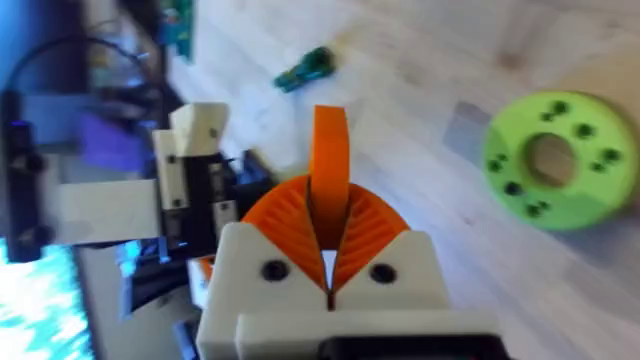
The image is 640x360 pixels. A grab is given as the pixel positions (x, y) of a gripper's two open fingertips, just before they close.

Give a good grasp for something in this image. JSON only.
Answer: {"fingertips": [[299, 49], [314, 100]]}

